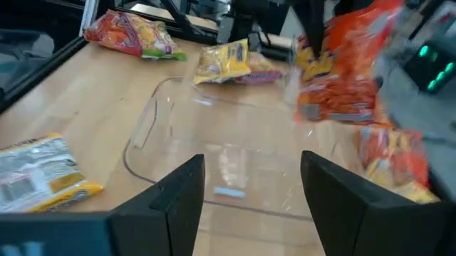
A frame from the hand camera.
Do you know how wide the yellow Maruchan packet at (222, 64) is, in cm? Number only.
10.8
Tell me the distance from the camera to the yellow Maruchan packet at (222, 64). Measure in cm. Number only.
47.6
